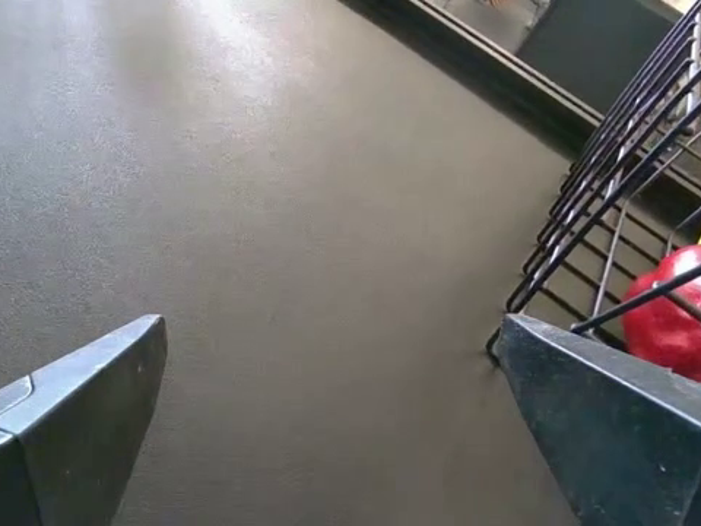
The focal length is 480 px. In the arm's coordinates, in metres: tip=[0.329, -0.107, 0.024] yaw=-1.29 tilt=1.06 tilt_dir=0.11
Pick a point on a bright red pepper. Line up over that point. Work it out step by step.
Bright red pepper: pixel (671, 341)
Spot straight below the gripper: (301, 400)
Gap right in the picture: about 0.119 m
Gap up in the picture: about 0.022 m
Picture right, in the arm's axes = (cos(yaw), sin(yaw)) = (cos(-1.29), sin(-1.29)) = (0.277, -0.961)
Picture up, in the arm's axes = (-sin(yaw), cos(yaw)) = (0.961, 0.277)
Move = gap right * picture right + gap up * picture up = 0.119 * (0.277, -0.961) + 0.022 * (0.961, 0.277) = (0.054, -0.108) m
Goal = tip + move = (0.329, -0.107) + (0.054, -0.108) = (0.383, -0.215) m
Distance to move = sqrt(0.054^2 + (-0.108)^2) = 0.121 m
Lined up before moving (within 0.02 m)? 0.121 >= 0.02, so no
